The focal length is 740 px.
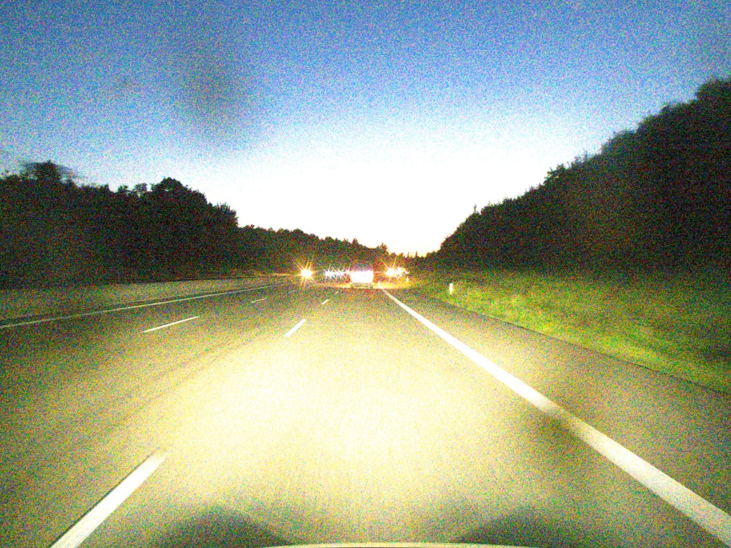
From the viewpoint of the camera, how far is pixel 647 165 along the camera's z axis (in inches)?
1987

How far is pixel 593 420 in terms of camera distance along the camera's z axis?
7837mm

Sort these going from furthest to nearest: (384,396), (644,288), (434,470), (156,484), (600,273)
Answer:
1. (600,273)
2. (644,288)
3. (384,396)
4. (434,470)
5. (156,484)

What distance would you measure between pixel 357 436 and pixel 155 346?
347 inches

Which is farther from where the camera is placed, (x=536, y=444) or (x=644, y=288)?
(x=644, y=288)

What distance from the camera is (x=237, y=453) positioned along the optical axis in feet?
20.1

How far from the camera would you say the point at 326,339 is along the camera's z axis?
16.6 metres

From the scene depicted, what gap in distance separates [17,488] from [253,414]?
2.87m

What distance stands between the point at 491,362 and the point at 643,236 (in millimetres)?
22063

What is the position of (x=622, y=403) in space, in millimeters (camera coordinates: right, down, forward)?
(3097, 1488, 8876)

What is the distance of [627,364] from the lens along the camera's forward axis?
42.3 feet

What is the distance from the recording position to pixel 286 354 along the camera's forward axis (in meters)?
13.5

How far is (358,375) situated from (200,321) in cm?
1178

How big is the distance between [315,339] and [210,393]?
296 inches

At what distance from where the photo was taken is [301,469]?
19.2ft

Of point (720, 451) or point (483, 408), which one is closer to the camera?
point (720, 451)

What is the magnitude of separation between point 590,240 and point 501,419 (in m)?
33.6

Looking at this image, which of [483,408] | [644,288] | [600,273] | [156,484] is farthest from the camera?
[600,273]

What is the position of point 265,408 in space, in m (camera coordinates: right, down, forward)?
(-1.11, 1.43, 8.23)

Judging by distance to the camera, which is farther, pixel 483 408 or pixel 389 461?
pixel 483 408

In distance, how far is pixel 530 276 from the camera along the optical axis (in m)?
40.2

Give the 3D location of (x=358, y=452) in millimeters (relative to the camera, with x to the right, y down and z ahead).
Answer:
(-59, 1445, 6271)

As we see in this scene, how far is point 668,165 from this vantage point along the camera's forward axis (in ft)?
137
